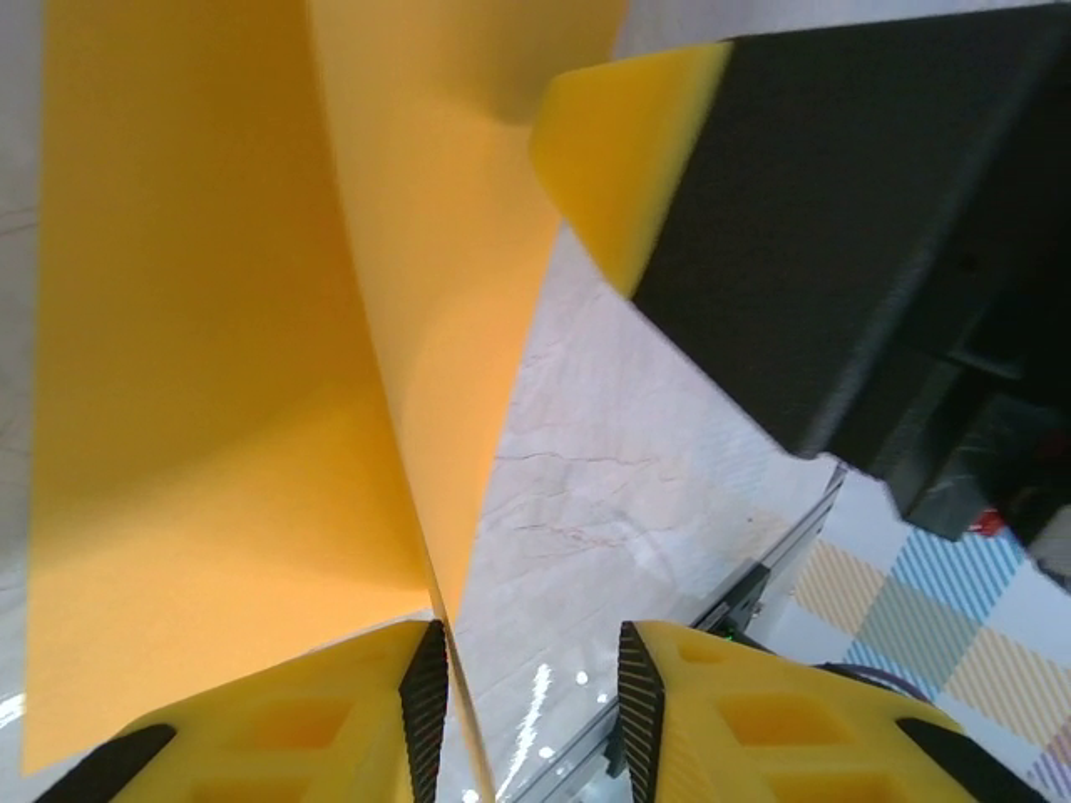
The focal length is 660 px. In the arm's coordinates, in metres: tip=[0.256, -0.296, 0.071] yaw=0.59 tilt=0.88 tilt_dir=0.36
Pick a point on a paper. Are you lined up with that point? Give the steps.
Paper: at (255, 419)
Going straight down, the gripper lands at: (307, 485)
Gap right in the picture ≈ -0.005 m
Gap up in the picture ≈ 0.019 m
Picture right, in the arm's axes = (cos(yaw), sin(yaw)) = (cos(0.59), sin(0.59)) = (0.831, 0.556)
Picture up, in the arm's axes = (-sin(yaw), cos(yaw)) = (-0.556, 0.831)
Move = gap right * picture right + gap up * picture up = -0.005 * (0.831, 0.556) + 0.019 * (-0.556, 0.831) = (-0.015, 0.013) m
Goal = tip + move = (0.256, -0.296) + (-0.015, 0.013) = (0.241, -0.283) m
Length of the move = sqrt((-0.015)^2 + 0.013^2) = 0.01985 m
Lined up (within 0.02 m)? 0.01985 < 0.02, so yes
